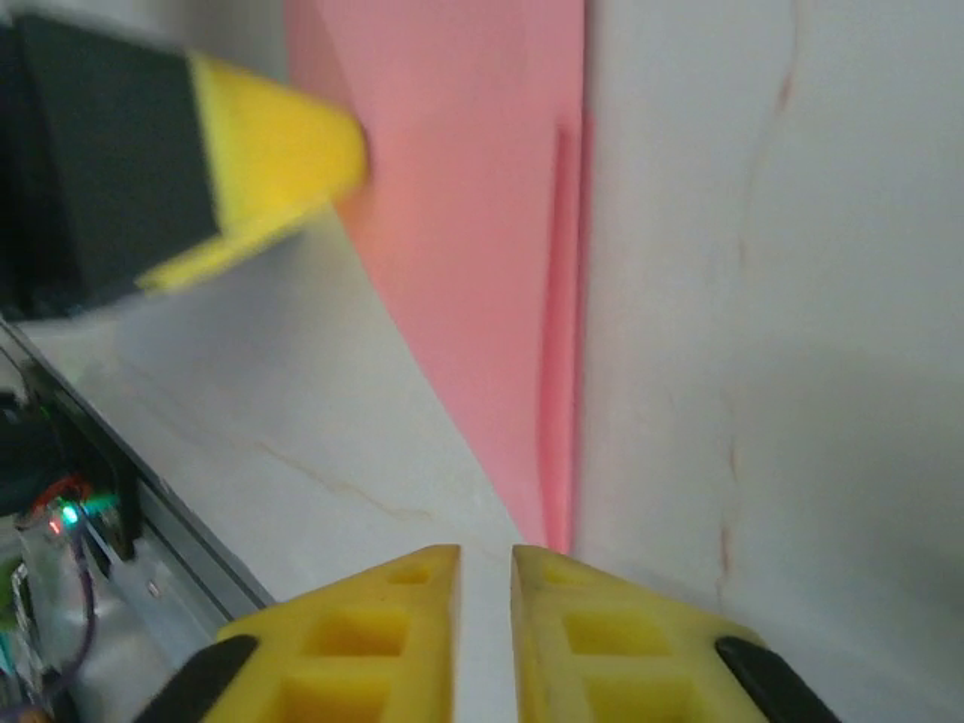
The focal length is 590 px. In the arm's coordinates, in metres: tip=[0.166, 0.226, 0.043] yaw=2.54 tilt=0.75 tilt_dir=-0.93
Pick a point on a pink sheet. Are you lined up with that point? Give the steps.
Pink sheet: pixel (463, 91)
Where the gripper would land if lowered straight down: (602, 496)
Offset right in the image ≈ -0.037 m
Offset up in the image ≈ 0.080 m
Image right, in the arm's axes = (cos(yaw), sin(yaw)) = (cos(2.54), sin(2.54)) = (-0.824, 0.566)
Image up, in the arm's axes = (-sin(yaw), cos(yaw)) = (-0.566, -0.824)
Move = offset right · image right + offset up · image up = -0.037 · (-0.824, 0.566) + 0.080 · (-0.566, -0.824) = (-0.015, -0.087) m
Target = tip + move = (0.166, 0.226) + (-0.015, -0.087) = (0.151, 0.139) m
Distance to move = √((-0.015)² + (-0.087)²) = 0.088 m
Lined up (within 0.02 m)? 0.088 ≥ 0.02, so no
